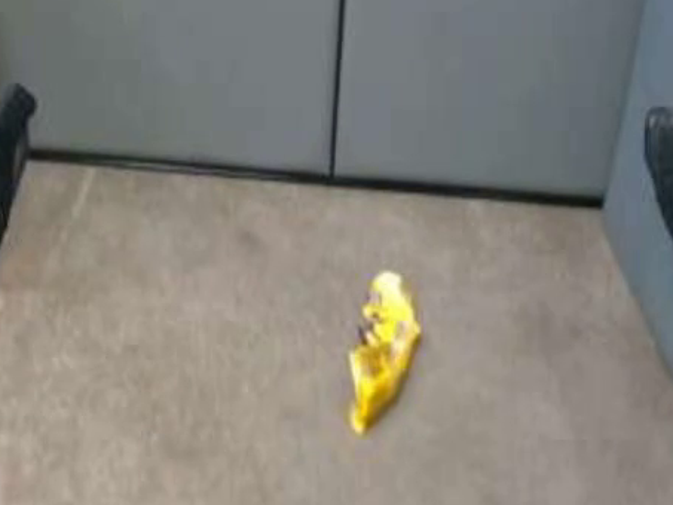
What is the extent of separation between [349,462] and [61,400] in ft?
1.002

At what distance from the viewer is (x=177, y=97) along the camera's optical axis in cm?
105.8

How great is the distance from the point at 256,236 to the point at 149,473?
35.0 cm

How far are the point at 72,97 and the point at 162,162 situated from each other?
0.507 feet

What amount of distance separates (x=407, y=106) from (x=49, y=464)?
2.013 feet

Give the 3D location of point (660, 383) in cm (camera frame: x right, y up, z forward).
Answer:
(36.9, -11.1, 87.2)

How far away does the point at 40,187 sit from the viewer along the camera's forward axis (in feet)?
3.414

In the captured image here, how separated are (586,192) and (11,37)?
0.876 m

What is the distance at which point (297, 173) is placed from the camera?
111.2 centimetres

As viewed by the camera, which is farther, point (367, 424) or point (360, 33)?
point (360, 33)

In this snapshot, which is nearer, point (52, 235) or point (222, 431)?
point (222, 431)

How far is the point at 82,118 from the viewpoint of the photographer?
1.069 m

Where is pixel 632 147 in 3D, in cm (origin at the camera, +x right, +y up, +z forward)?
(40.0, 10.9, 100.7)

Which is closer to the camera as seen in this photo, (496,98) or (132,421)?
(132,421)

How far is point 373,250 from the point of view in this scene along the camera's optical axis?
100.8 cm

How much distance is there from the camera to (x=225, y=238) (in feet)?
3.254

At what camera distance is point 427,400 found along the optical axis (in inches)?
32.13

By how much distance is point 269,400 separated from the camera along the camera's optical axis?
79.6 cm

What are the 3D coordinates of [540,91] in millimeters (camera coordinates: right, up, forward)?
(292, 176, 1056)

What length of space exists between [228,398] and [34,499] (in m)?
0.207

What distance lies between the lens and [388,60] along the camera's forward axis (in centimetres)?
103.7
